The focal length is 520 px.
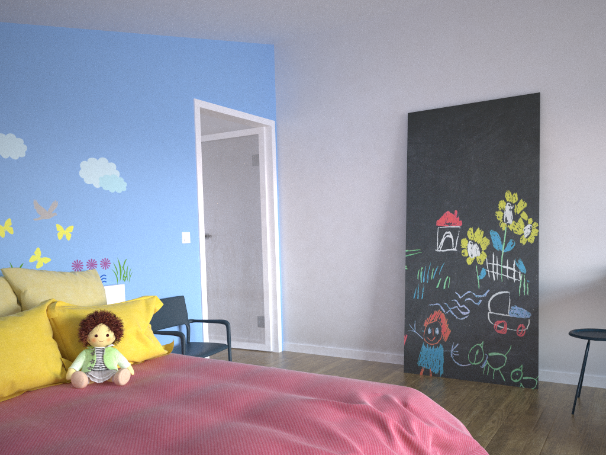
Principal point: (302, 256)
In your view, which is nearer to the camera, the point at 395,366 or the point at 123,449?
the point at 123,449

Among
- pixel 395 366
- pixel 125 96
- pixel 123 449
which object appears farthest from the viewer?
pixel 395 366

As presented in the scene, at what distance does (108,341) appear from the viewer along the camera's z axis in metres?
2.34

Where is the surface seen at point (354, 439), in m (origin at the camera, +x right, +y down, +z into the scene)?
(0.17, 0.59, 1.70)

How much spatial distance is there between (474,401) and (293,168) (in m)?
2.53

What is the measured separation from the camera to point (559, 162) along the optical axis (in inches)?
141

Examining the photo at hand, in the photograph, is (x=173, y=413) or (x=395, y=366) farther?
(x=395, y=366)

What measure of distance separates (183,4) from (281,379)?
2.16 m

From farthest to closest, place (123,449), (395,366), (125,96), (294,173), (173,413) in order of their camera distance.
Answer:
1. (294,173)
2. (395,366)
3. (125,96)
4. (173,413)
5. (123,449)

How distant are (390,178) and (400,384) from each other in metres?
1.63

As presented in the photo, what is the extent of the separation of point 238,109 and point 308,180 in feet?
2.81

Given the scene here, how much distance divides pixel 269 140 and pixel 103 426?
343cm

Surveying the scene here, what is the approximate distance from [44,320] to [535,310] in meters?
2.99

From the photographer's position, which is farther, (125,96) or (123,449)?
(125,96)

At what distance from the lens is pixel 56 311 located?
239cm

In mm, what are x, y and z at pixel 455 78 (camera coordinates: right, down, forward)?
(1144, -1334, 3934)

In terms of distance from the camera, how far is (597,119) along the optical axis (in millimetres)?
3451

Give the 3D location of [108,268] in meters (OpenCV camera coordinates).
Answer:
(-1.23, 0.07, 3.31)

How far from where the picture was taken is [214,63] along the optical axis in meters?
4.13

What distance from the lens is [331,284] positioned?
4.61 m

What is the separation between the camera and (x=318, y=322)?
4.71m

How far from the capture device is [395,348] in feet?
14.2

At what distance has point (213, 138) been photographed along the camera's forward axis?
5045mm
